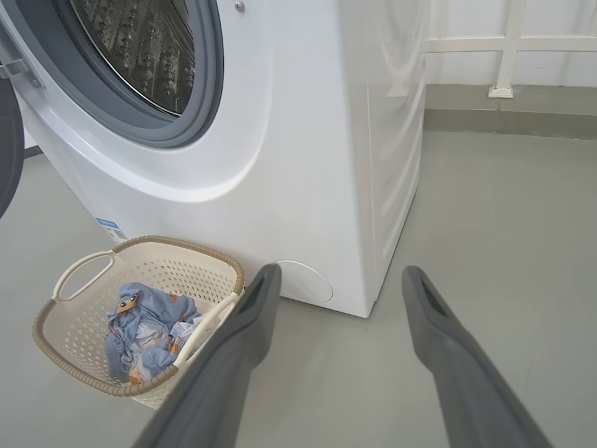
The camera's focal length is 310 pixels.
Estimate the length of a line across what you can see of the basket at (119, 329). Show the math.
Physical size ≈ 23.2 cm
Edge pixels: (82, 381), (184, 241)
Size in the image = √((184 − 82)² + (381 − 241)²) = 173 px
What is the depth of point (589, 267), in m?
0.500
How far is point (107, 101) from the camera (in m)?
0.431
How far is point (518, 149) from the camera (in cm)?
79.4
